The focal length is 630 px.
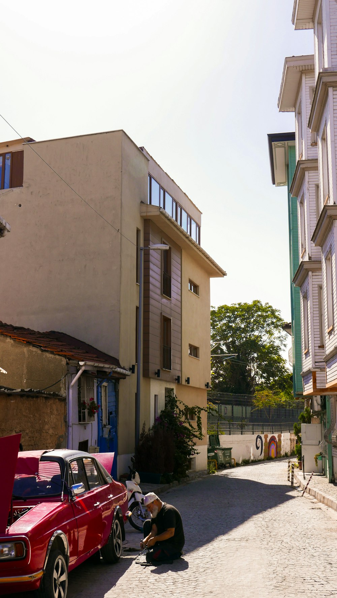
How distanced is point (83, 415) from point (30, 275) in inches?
296

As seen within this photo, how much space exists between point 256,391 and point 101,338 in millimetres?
39831

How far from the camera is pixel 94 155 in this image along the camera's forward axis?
22938mm

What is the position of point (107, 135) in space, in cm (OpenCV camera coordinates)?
(-222, -598, 2295)

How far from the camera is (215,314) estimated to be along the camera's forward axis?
63.1 metres

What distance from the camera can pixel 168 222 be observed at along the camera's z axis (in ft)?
81.7

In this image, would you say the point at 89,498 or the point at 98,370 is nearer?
the point at 89,498

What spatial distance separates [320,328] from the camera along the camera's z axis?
19.4 m

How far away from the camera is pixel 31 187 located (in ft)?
77.4

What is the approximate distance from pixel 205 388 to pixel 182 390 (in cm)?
400

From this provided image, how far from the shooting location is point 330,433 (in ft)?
73.6

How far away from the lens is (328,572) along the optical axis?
309 inches

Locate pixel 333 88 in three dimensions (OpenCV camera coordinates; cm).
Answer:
(404, -515, 1536)

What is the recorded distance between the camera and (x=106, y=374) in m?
19.3

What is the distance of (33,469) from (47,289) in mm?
15675

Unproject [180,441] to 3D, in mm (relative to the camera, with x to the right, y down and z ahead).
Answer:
(477, 5543, 24375)

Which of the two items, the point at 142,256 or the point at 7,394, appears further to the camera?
the point at 142,256

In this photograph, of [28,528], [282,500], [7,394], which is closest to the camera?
[28,528]

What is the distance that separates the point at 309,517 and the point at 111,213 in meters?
12.5

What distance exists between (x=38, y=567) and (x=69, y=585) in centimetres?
179

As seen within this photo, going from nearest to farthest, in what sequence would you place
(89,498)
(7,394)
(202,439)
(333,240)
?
(89,498) → (7,394) → (333,240) → (202,439)

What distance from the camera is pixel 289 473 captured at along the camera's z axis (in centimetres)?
2333

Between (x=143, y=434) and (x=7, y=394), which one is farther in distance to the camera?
(x=143, y=434)
